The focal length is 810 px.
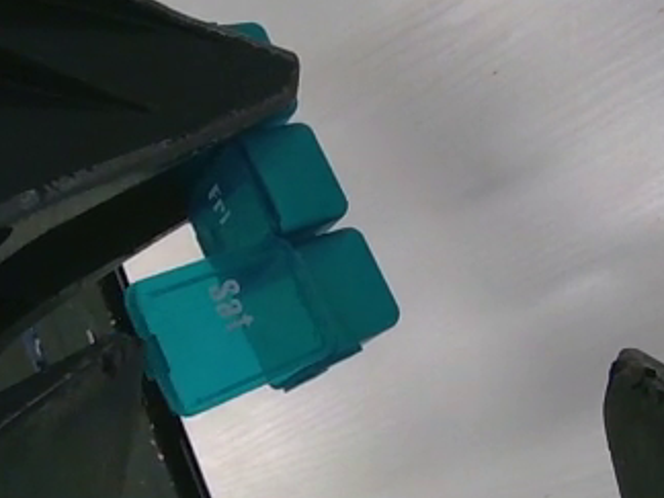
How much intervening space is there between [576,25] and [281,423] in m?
0.19

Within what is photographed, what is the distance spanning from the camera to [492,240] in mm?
279

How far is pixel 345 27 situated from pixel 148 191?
128 mm

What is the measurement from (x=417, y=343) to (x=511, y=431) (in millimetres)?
47

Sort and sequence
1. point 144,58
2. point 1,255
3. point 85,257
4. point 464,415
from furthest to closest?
point 464,415
point 85,257
point 144,58
point 1,255

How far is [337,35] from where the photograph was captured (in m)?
0.31

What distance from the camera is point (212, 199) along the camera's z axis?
0.20m

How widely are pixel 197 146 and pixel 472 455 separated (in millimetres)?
172

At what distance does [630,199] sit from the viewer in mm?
252

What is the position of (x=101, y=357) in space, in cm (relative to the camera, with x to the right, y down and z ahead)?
(-3.8, 1.8, 13.6)

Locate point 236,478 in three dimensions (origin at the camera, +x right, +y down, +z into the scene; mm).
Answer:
(-42, 101, 354)

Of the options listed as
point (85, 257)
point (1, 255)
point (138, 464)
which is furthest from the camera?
point (138, 464)

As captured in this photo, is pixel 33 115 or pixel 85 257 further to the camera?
pixel 85 257

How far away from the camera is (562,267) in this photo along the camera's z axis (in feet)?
0.87

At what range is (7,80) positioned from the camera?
15.8 centimetres

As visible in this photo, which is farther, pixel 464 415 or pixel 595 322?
pixel 464 415

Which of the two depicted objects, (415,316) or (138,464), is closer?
(415,316)

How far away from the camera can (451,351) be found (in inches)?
11.46

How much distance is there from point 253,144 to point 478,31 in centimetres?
12.7

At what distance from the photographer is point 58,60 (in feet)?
0.53

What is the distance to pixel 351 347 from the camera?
0.18 metres

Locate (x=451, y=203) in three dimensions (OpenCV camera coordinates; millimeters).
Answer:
(43, -16, 287)

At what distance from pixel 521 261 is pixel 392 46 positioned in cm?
9.3
